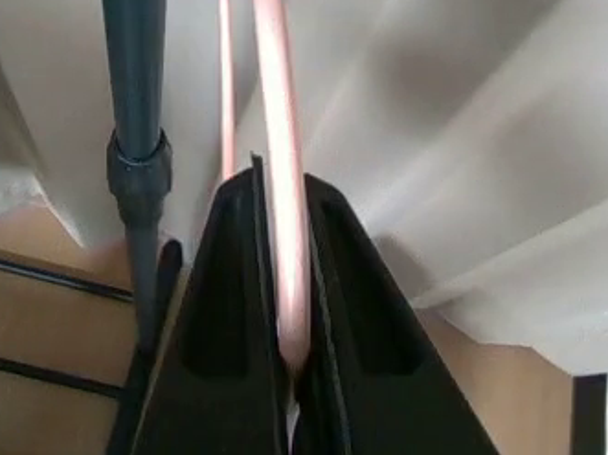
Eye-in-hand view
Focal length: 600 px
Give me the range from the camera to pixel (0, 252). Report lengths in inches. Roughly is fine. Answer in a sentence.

Its depth is about 39 inches.

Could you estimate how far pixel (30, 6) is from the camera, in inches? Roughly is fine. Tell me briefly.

About 17 inches.

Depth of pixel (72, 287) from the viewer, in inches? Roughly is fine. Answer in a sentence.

It's roughly 40 inches from the lens.

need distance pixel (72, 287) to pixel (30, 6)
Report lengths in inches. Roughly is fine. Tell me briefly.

26 inches

